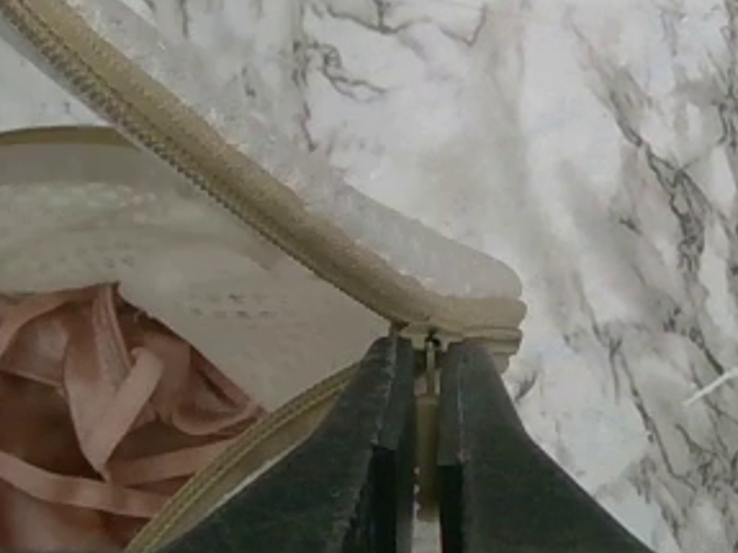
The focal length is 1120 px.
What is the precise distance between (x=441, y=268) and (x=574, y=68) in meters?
0.234

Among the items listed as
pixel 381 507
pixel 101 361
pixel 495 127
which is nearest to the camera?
pixel 381 507

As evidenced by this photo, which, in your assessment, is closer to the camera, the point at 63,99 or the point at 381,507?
the point at 381,507

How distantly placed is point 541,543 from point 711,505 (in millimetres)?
253

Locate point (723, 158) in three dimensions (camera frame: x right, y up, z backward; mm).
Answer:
(117, 39, -356)

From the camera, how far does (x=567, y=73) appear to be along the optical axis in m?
0.369

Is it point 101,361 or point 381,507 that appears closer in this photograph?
point 381,507

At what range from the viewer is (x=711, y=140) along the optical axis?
35.9 centimetres

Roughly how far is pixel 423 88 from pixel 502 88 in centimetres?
2.7

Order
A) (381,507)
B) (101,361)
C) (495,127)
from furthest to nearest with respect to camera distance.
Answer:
(495,127), (101,361), (381,507)

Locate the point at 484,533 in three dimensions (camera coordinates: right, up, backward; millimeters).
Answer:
(9, -19, -83)

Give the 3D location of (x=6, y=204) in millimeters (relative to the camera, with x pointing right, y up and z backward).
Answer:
(-66, 13, -211)

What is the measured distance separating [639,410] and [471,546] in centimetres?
25.8

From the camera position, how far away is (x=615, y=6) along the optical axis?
0.379 m

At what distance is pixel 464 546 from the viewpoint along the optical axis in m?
0.081

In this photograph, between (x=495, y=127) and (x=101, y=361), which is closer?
(x=101, y=361)

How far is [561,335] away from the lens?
33.5 cm

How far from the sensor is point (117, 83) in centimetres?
12.5

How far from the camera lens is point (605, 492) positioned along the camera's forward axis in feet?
1.044

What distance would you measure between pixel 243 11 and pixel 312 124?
51 millimetres

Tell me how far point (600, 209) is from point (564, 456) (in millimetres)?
81

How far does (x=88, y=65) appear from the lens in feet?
0.403

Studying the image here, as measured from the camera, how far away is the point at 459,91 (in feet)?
1.208
